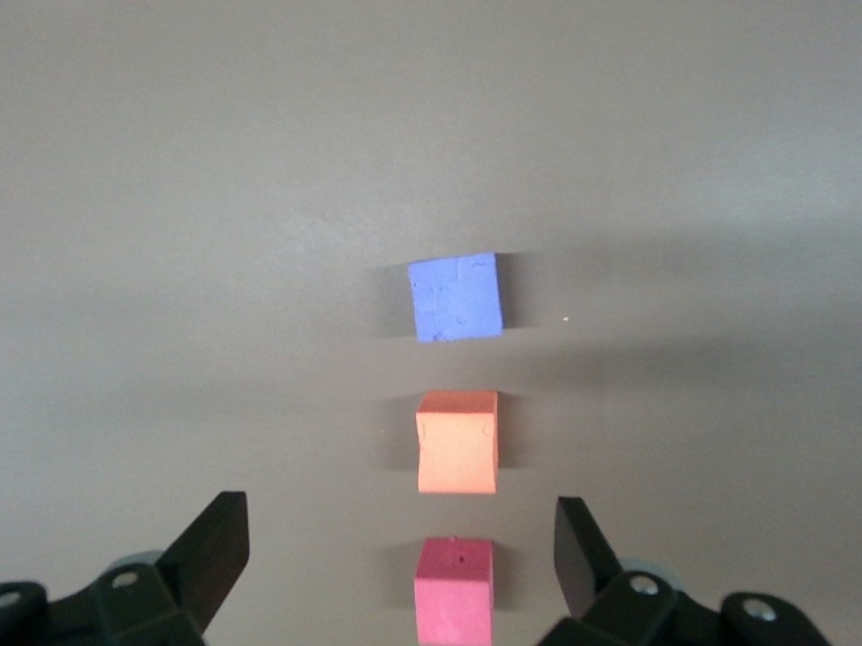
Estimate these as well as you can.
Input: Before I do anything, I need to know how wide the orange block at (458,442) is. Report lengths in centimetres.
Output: 5.9
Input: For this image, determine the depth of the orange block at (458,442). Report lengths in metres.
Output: 0.385
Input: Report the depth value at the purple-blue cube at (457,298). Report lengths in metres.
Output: 0.370
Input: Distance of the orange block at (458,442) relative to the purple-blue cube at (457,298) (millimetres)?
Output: 106
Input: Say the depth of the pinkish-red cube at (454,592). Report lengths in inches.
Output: 16.1
